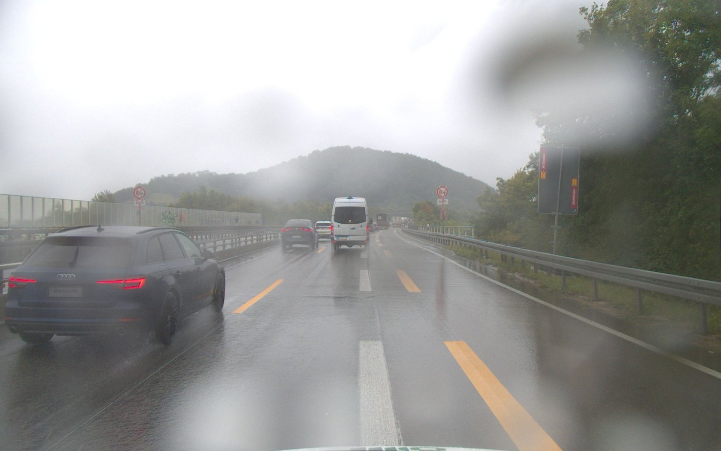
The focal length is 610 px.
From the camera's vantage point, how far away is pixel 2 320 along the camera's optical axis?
5936 mm

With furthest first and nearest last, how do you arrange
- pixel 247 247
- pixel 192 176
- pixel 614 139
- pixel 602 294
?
pixel 192 176 → pixel 247 247 → pixel 614 139 → pixel 602 294

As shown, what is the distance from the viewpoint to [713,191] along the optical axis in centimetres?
1511

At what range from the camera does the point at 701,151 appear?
15631 millimetres

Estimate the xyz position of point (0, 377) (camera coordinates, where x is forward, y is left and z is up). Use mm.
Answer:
(5832, 3521, -1426)

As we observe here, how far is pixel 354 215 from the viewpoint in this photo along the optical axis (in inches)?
1170

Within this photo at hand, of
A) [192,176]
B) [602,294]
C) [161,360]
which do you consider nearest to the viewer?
[161,360]

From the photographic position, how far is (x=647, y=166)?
1807cm

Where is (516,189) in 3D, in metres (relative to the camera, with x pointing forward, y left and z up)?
(47.40, -11.77, 2.39)

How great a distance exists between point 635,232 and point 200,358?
16.6 metres

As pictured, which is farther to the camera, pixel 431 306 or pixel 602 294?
pixel 431 306

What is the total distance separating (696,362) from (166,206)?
33.8 m

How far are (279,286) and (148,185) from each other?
24514mm

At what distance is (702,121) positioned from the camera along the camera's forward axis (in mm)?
15553

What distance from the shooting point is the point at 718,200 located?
1494cm

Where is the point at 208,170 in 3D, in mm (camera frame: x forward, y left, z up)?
(37439, 9747, 3014)

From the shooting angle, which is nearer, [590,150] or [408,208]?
[590,150]

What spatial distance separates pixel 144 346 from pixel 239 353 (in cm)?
119

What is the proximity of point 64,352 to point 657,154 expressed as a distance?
662 inches

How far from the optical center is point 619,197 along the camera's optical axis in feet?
68.2

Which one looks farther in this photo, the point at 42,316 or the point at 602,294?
the point at 602,294

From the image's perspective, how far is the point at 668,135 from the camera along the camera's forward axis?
1901cm

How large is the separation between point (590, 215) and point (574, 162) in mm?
4761
